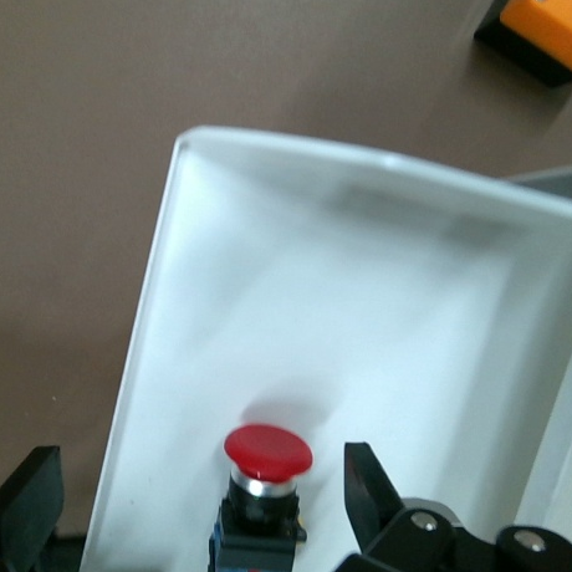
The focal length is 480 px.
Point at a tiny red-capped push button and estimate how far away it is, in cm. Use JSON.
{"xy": [266, 454], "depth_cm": 19.8}
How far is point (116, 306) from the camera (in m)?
0.368
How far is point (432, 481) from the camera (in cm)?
23.9
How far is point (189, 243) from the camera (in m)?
0.214
